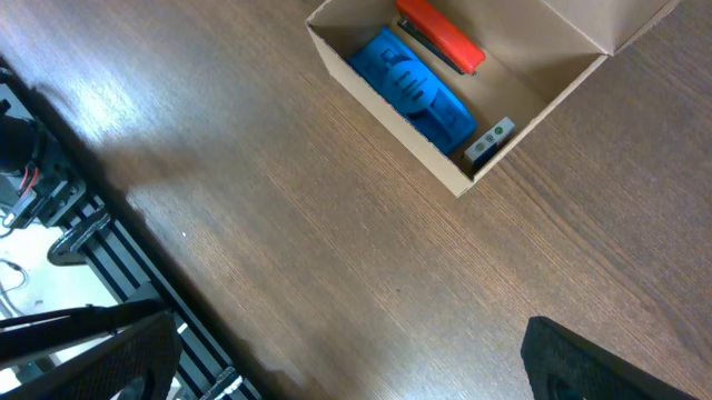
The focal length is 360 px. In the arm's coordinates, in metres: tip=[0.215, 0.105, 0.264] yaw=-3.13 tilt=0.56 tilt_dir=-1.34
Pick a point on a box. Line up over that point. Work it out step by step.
Box: at (547, 39)
Going straight down, the gripper lands at: (389, 264)
Gap right in the picture: about 0.132 m
Gap up in the picture: about 0.188 m
Picture right, in the arm's axes = (cos(yaw), sin(yaw)) = (cos(-3.13), sin(-3.13)) = (-1.000, -0.012)
Picture up, in the arm's axes = (-sin(yaw), cos(yaw)) = (0.012, -1.000)
Move = gap right * picture right + gap up * picture up = 0.132 * (-1.000, -0.012) + 0.188 * (0.012, -1.000) = (-0.130, -0.190) m
Target = tip + move = (0.215, 0.105) + (-0.130, -0.190) = (0.085, -0.085) m
Distance to move = sqrt((-0.130)^2 + (-0.190)^2) = 0.230 m
Lined up before the move (within 0.02 m)? 0.230 >= 0.02, so no
